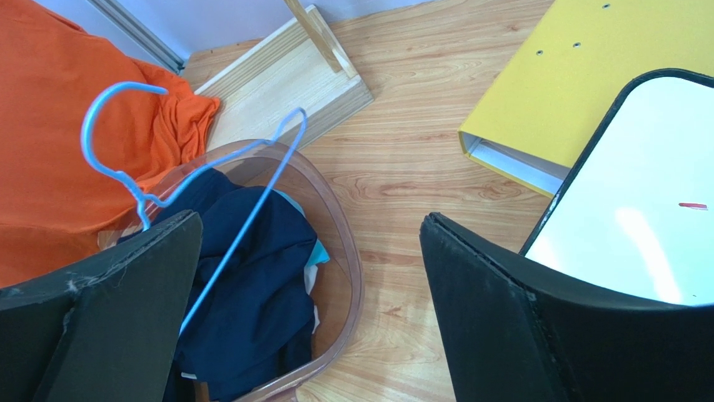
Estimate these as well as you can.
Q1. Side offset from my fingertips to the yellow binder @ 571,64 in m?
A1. 0.270m to the right

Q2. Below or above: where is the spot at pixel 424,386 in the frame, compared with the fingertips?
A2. Below

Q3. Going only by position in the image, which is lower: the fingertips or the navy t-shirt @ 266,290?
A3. The navy t-shirt @ 266,290

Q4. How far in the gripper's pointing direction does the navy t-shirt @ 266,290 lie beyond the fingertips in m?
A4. About 0.103m

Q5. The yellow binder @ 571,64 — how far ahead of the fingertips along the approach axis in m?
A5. About 0.267m

